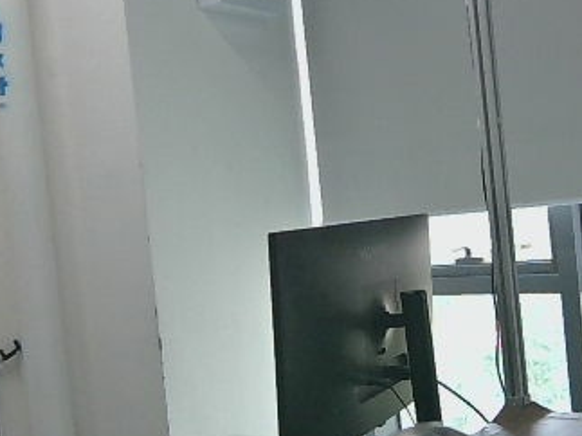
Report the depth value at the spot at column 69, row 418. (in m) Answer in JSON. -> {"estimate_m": 2.7}
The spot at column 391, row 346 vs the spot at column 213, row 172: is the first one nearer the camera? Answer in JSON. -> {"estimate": true}
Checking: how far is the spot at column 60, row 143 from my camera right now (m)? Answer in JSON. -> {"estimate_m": 2.7}
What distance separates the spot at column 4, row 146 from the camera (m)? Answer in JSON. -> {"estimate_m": 2.7}
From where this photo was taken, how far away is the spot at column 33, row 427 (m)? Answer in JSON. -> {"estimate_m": 2.7}
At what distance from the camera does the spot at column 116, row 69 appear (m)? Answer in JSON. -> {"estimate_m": 2.5}
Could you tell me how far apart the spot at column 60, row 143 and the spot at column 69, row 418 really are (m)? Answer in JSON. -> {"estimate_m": 0.9}
